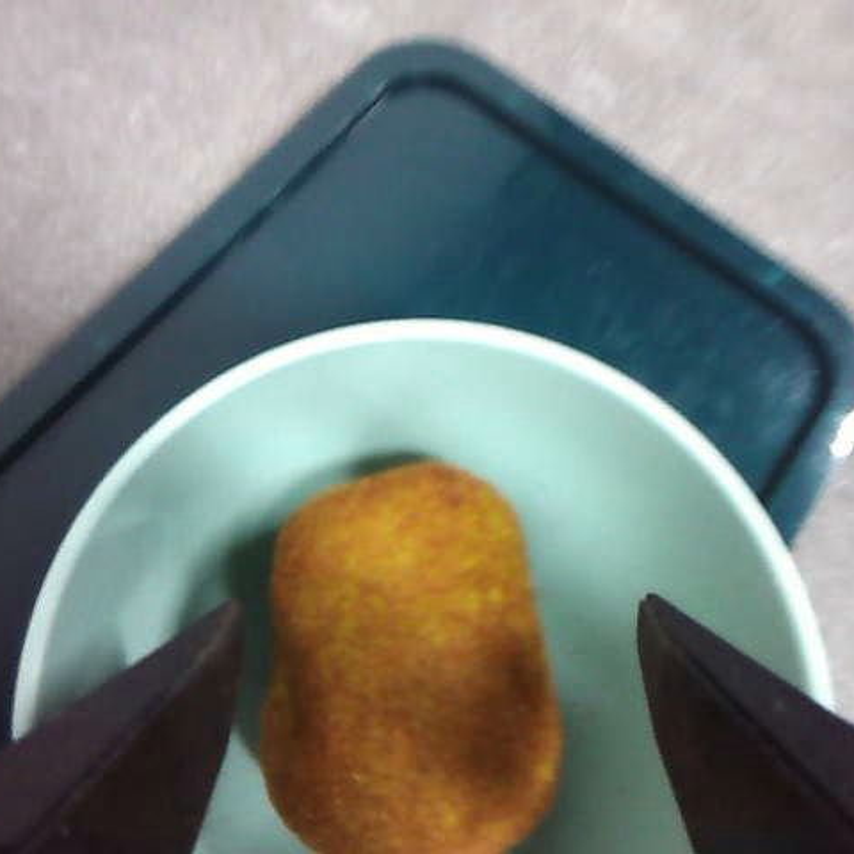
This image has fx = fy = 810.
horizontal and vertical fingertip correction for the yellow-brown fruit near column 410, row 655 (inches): left: 0.3 / down: 0.5
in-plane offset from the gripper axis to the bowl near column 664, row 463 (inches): right: 1.6 / up: 0.5
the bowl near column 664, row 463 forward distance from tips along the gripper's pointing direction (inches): 1.3
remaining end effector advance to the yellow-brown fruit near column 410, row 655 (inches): 0.3
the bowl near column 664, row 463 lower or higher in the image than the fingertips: higher
